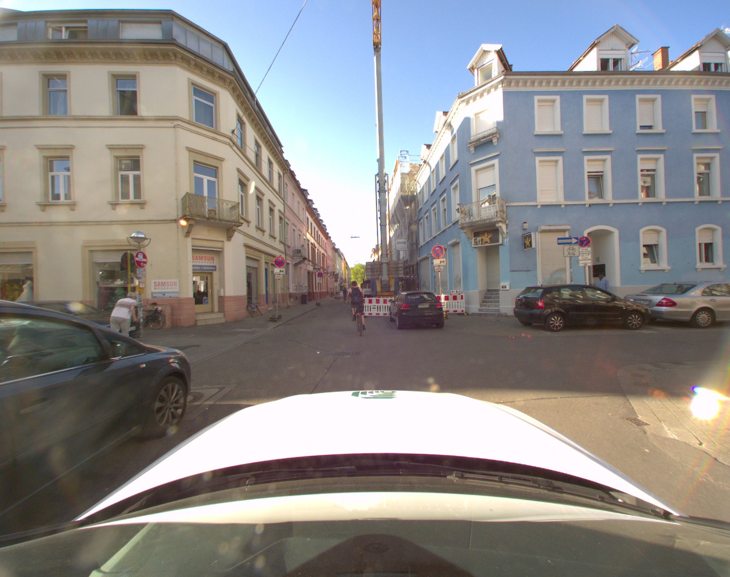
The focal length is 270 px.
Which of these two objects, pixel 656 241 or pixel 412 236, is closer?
pixel 656 241

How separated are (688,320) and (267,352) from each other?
12.8 metres

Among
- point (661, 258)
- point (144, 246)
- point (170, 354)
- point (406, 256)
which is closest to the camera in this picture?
point (170, 354)

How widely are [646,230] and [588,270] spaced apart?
11.8ft

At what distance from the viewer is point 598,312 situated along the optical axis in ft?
27.7

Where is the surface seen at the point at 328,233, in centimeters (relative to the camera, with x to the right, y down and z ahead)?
(-894, -1131, 5917)

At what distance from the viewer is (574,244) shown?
34.3ft

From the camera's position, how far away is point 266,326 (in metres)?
12.7

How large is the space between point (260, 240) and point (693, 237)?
22.8 metres

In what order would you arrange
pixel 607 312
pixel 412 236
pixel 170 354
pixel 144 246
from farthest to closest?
pixel 412 236, pixel 144 246, pixel 607 312, pixel 170 354

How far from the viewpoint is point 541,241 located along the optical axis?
500 inches

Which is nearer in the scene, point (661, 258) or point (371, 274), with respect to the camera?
point (661, 258)

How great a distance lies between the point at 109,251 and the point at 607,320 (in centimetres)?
1942

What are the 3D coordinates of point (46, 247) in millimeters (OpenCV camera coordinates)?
(-14005, -1683, 11799)

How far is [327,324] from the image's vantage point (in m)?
12.2

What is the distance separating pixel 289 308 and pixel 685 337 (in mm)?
20912

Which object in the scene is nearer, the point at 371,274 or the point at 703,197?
the point at 703,197

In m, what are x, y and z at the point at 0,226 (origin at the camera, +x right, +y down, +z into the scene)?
(-15.86, -2.53, 11.70)

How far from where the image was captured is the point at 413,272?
95.3ft

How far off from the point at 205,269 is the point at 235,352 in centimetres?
802

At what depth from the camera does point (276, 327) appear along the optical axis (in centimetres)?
1263

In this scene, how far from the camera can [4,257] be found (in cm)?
1191

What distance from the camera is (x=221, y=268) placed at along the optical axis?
13610 mm
